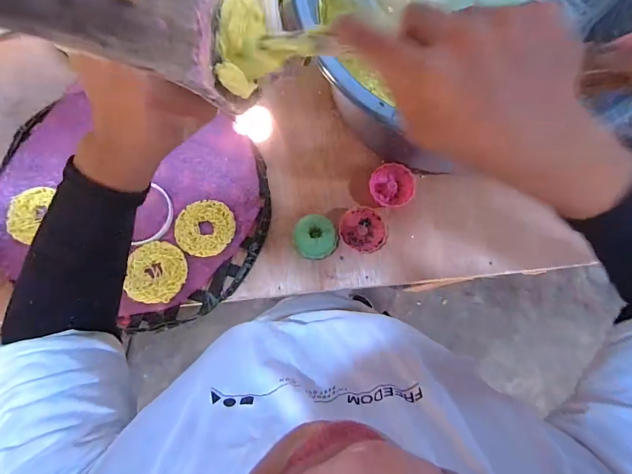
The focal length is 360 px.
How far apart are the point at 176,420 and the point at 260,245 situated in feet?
0.861

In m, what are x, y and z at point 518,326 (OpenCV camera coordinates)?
(0.723, 0.321, 1.292)

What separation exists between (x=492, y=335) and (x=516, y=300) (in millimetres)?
157

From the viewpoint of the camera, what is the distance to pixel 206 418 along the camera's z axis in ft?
0.880

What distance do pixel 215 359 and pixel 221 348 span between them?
0.060 ft

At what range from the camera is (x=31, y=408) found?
0.811ft

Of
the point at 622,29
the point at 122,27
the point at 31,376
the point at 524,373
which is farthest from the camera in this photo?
the point at 524,373

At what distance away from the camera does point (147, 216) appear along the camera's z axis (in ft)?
1.610

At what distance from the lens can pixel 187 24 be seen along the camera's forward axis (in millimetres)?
184

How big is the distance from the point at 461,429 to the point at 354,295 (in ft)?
3.633

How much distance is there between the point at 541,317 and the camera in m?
1.296

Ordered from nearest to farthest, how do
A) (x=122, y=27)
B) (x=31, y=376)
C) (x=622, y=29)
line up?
(x=122, y=27) < (x=31, y=376) < (x=622, y=29)

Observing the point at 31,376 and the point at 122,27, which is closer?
the point at 122,27

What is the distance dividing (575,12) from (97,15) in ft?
1.828

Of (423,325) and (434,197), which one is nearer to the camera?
(434,197)

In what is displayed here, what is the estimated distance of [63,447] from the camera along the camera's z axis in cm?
23.0

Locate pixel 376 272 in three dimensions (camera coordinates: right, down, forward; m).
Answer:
(0.082, 0.048, 0.493)

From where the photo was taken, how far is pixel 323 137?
0.535 m

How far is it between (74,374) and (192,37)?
263 mm

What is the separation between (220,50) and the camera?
21.2 centimetres

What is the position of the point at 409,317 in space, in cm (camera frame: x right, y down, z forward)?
(35.9, 30.7, 138.1)

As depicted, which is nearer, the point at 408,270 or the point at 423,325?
the point at 408,270

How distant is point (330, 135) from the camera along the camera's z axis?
0.535 m
